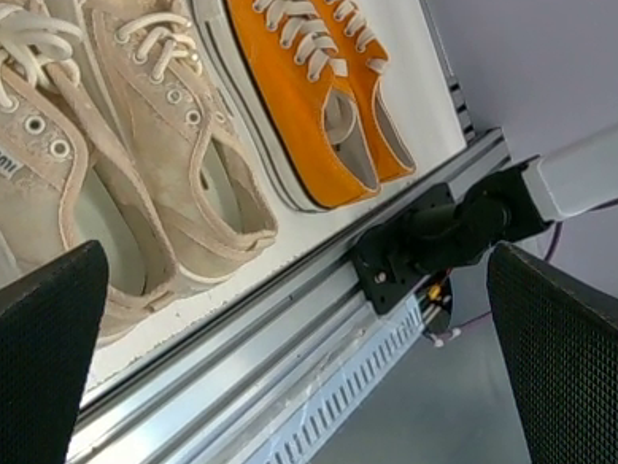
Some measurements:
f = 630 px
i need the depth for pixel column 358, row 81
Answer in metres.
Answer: 0.512
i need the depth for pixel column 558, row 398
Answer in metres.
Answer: 0.111
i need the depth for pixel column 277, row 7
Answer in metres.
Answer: 0.462
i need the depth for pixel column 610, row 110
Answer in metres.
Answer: 0.779
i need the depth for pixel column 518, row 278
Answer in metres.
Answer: 0.131
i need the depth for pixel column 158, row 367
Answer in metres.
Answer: 0.405
